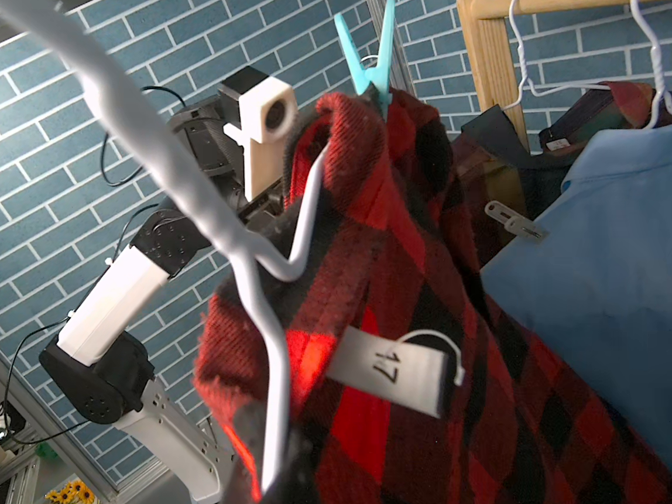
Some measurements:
Question: In terms of distance to the camera, which is greater: the surface at (495, 99) or the surface at (290, 17)?
Answer: the surface at (290, 17)

Question: i need the depth for the surface at (252, 454)
Answer in millimetres.
Answer: 78 mm

Question: What's the camera depth reading for the surface at (550, 60) (millimetres)?
Answer: 707 mm

Question: which is deeper the surface at (312, 372) or the surface at (651, 61)
Answer: the surface at (651, 61)

Question: How far off is the surface at (159, 85) from whoever took this picture (millimetres)?
Answer: 668 mm

Question: how far the surface at (312, 372) from the surface at (159, 85)
Answer in millimetres.
Answer: 734 mm

Question: How far is the surface at (550, 60) to the surface at (651, 61) (millimetres)?
Answer: 130 mm

